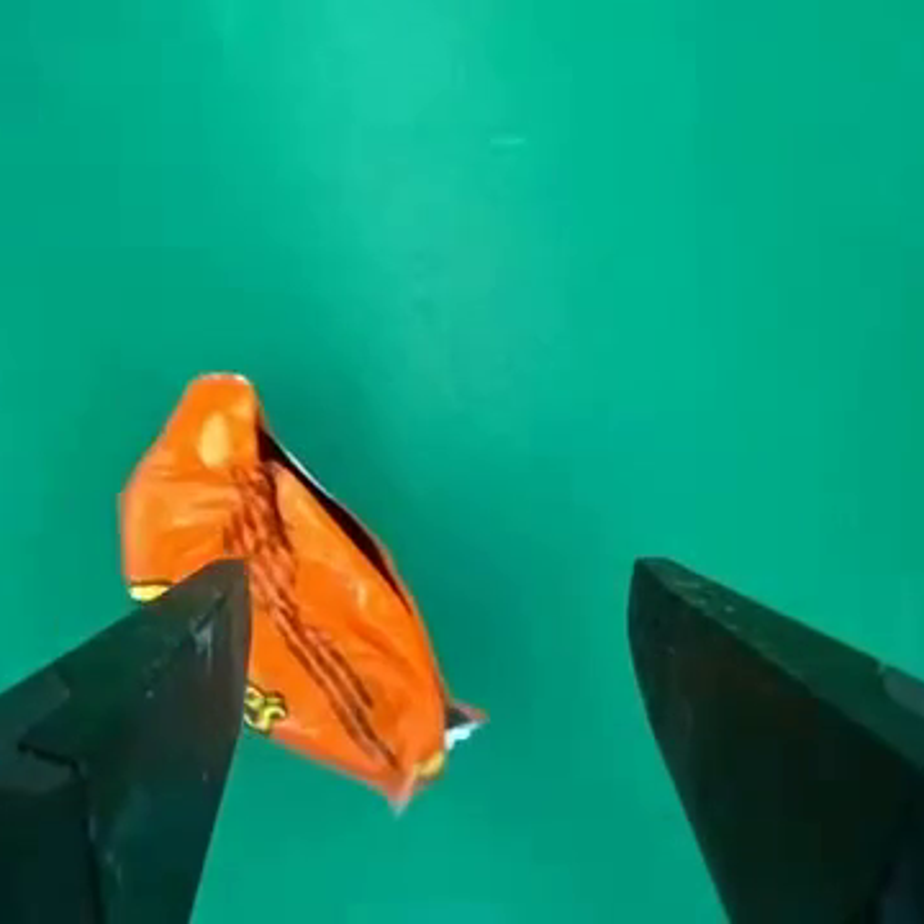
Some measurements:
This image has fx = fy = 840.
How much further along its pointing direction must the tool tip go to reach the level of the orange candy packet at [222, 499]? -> 2.3 centimetres
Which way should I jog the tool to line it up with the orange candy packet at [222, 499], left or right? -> Left
